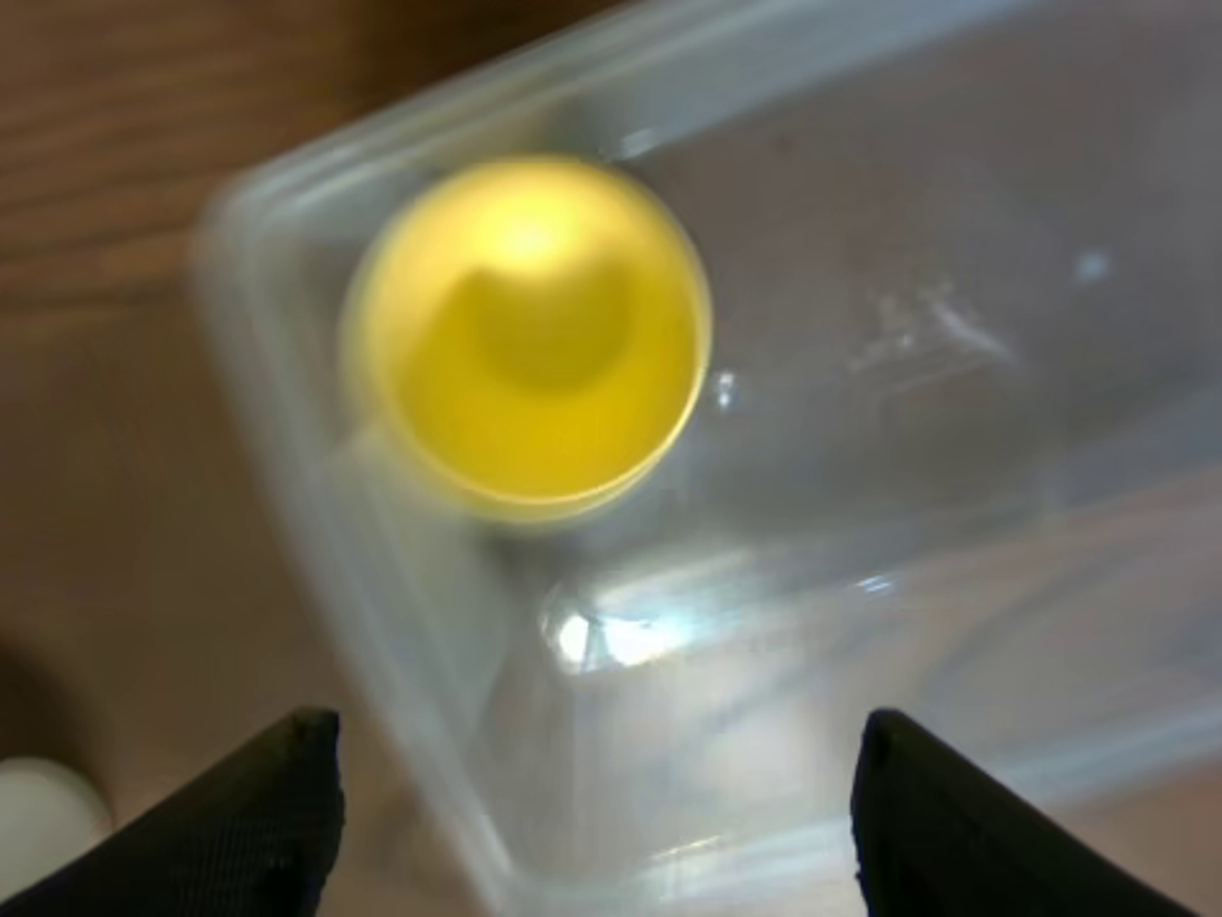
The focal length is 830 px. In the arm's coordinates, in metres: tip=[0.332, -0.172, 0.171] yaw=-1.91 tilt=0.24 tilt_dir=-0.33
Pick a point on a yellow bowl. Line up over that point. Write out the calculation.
Yellow bowl: at (546, 424)
Where the gripper would land: (582, 453)
Offset right in the image ≈ -0.007 m
Offset up in the image ≈ 0.023 m
Image right, in the arm's axes = (cos(yaw), sin(yaw)) = (cos(-1.91), sin(-1.91)) = (-0.333, -0.943)
Image up, in the arm's axes = (-sin(yaw), cos(yaw)) = (0.943, -0.333)
Move = offset right × image right + offset up × image up = -0.007 × (-0.333, -0.943) + 0.023 × (0.943, -0.333) = (0.024, -0.001) m
Goal = tip + move = (0.332, -0.172) + (0.024, -0.001) = (0.356, -0.173) m
Length of the move = √(0.024² + (-0.001)²) = 0.024 m
Lined up already (within 0.02 m)? 0.024 ≥ 0.02, so no
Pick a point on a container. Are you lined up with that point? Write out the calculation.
Container: at (1011, 508)
Where the gripper would land: (582, 453)
Offset right in the image ≈ 0.143 m
Offset up in the image ≈ -0.017 m
Image right, in the arm's axes = (cos(yaw), sin(yaw)) = (cos(-1.91), sin(-1.91)) = (-0.333, -0.943)
Image up, in the arm's axes = (-sin(yaw), cos(yaw)) = (0.943, -0.333)
Move = offset right × image right + offset up × image up = 0.143 × (-0.333, -0.943) + (-0.017) × (0.943, -0.333) = (-0.064, -0.129) m
Goal = tip + move = (0.332, -0.172) + (-0.064, -0.129) = (0.268, -0.301) m
Length of the move = √((-0.064)² + (-0.129)²) = 0.144 m
Lined up (within 0.02 m)? 0.144 ≥ 0.02, so no
